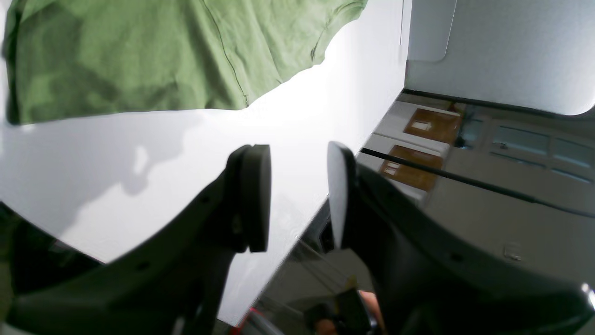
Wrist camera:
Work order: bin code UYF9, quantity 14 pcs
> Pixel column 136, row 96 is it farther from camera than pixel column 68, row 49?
Yes
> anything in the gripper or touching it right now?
Nothing, it's empty
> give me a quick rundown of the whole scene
A piece of green fabric lies on a white tabletop, with two dark gripper fingers reaching in from the bottom of the frame. Beyond the table edge on the right is a blurry, tilted-looking room with brown and white box-like shapes, a dark cable and a pale grey panel. The lower part of the background is dark and cluttered.
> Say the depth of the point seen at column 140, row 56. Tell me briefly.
I'd say 199 millimetres.
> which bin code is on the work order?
The bin code is UYF9.
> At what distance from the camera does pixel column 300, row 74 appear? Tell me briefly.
I'd say 360 millimetres.
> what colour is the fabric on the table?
The fabric is green.
